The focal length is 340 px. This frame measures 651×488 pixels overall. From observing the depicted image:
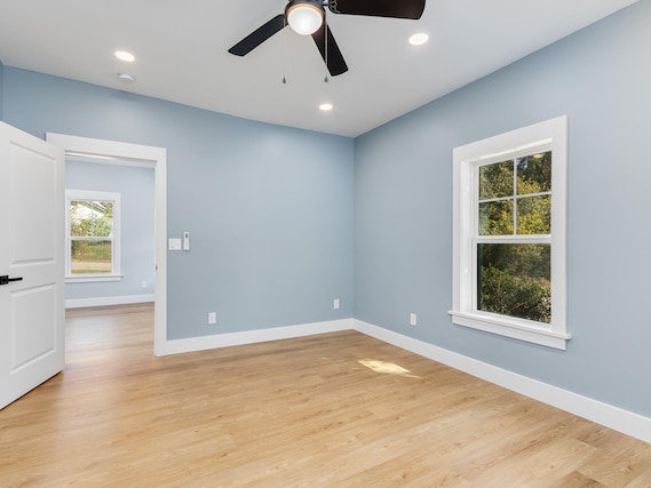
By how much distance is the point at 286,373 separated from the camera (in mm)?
3235

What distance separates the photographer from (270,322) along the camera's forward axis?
433 centimetres

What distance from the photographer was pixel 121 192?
22.2 feet

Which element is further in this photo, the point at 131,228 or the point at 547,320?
the point at 131,228

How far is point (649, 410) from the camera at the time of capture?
7.01ft

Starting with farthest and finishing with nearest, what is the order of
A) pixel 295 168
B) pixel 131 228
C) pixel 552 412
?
1. pixel 131 228
2. pixel 295 168
3. pixel 552 412

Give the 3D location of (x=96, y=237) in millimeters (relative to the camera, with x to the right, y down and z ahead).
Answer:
(-4501, -135, 6658)

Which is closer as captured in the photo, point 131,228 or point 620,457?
point 620,457

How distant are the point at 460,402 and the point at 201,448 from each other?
188cm

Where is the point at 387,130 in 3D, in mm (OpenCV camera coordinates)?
(768, -1410, 4270)

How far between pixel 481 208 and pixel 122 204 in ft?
21.6

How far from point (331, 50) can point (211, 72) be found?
1.45 m

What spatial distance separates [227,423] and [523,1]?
336cm

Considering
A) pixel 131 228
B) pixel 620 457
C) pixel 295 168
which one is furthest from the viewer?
pixel 131 228

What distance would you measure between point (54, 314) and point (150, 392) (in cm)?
119

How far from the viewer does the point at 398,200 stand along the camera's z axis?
13.5 ft

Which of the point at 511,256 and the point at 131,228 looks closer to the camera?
the point at 511,256

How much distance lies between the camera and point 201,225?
3897 mm

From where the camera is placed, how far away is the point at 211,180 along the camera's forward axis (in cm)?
395

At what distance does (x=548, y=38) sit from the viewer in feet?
8.34

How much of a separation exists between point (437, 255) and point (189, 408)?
2678mm

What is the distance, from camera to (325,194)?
4723mm

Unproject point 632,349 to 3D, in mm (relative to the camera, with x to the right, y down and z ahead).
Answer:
(1957, 672, 2214)
